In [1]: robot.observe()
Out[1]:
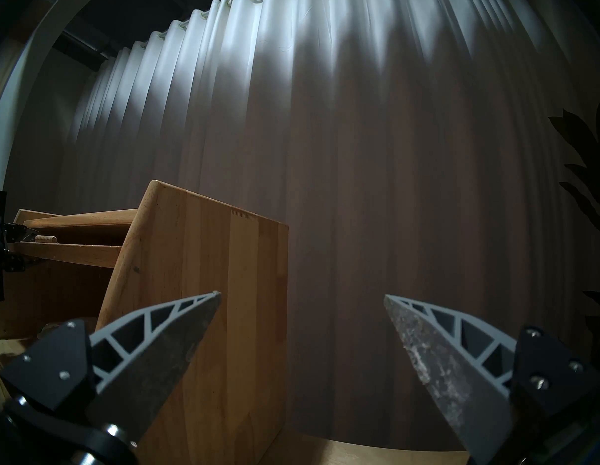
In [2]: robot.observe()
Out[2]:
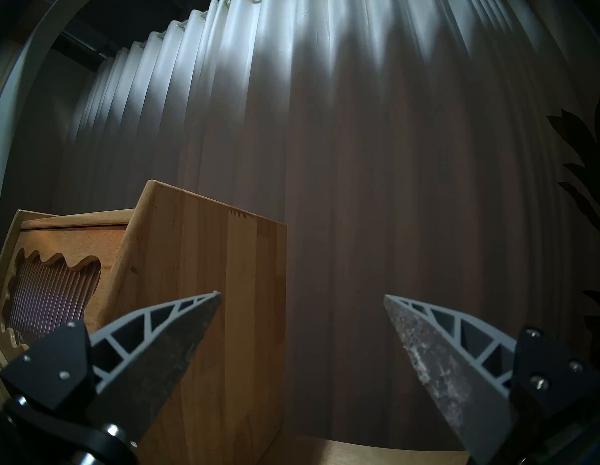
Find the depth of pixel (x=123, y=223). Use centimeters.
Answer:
21.6
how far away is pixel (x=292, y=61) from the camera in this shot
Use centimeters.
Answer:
114.1
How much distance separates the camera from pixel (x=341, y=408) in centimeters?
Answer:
84.6
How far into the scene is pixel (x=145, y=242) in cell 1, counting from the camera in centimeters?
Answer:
17.7
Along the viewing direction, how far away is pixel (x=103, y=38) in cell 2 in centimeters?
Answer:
179.1
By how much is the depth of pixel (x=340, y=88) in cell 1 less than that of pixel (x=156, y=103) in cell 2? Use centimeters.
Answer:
39.6
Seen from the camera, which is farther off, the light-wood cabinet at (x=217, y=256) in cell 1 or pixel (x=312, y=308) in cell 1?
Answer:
pixel (x=312, y=308) in cell 1
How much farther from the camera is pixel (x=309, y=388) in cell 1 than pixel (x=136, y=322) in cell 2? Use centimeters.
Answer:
82.8
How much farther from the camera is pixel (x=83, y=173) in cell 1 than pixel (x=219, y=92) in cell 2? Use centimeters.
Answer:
38.1
